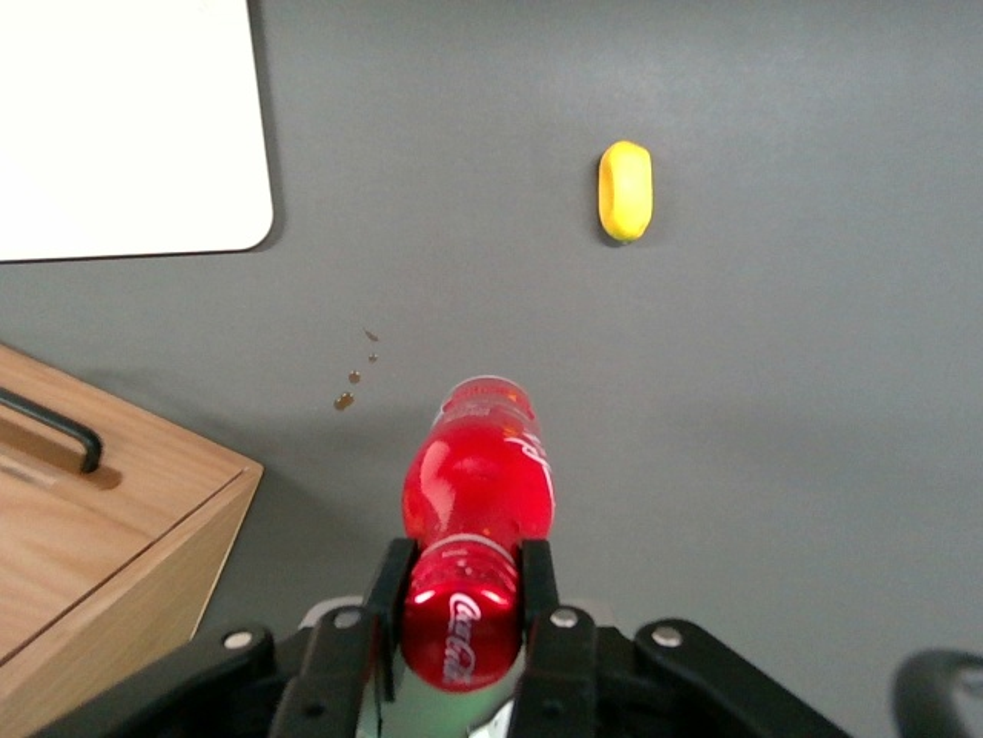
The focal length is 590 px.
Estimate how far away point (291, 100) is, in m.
0.522
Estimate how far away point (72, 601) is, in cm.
35.7
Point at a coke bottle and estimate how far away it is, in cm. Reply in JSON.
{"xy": [473, 489], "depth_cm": 16.8}
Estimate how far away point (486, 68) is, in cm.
51.4
